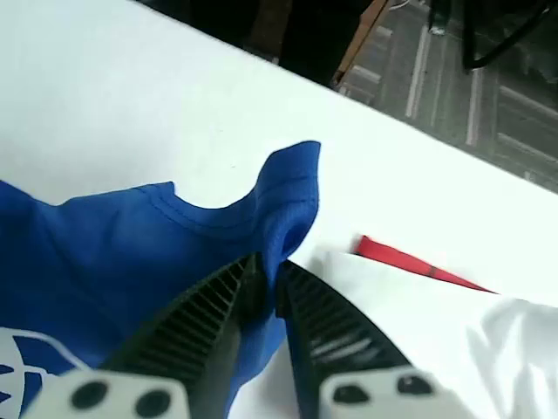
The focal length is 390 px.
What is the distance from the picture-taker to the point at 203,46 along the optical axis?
31.8cm

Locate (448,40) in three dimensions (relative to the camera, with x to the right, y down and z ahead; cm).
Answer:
(57.2, -60.5, 141.2)

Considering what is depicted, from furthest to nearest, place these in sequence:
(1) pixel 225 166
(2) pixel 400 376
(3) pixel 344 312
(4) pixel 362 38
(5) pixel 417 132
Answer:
(4) pixel 362 38, (5) pixel 417 132, (1) pixel 225 166, (3) pixel 344 312, (2) pixel 400 376

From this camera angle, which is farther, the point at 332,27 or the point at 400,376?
the point at 332,27

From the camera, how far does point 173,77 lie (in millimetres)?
301

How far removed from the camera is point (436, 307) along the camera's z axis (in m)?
0.243

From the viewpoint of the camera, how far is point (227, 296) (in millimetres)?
112

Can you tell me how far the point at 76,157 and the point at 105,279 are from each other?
99 millimetres

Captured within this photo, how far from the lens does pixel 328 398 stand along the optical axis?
0.239 feet

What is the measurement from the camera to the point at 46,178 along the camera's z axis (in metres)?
0.248

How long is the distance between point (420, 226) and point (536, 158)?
1.231 m

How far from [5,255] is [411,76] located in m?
1.310

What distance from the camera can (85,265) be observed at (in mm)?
203

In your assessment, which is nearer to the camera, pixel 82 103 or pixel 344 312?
pixel 344 312

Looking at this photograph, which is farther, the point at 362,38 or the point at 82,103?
the point at 362,38

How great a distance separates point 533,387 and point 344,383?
21.1cm

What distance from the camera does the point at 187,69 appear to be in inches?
12.06

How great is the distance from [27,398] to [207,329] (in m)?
0.172

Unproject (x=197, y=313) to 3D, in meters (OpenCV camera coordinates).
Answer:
(-0.024, 0.027, 0.102)

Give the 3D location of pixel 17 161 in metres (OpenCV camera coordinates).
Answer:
(-0.170, -0.031, 0.247)

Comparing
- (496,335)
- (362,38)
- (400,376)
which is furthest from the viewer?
(362,38)

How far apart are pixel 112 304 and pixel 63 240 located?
42mm

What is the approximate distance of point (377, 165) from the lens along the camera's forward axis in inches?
12.50
